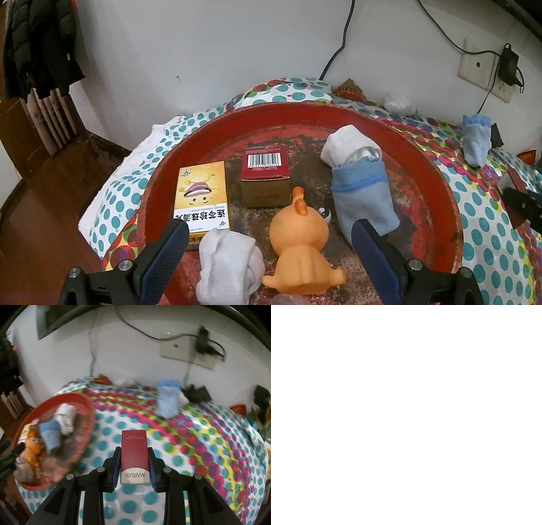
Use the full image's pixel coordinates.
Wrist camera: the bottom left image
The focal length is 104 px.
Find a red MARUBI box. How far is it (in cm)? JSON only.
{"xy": [134, 455], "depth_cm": 10.0}
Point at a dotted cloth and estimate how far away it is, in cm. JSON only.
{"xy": [203, 449], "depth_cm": 18.5}
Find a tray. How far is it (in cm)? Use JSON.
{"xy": [84, 423], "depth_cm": 24.8}
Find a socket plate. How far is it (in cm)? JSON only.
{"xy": [186, 354], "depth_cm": 22.2}
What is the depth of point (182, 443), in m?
0.20
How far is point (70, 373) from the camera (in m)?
0.43
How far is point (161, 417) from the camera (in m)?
0.25
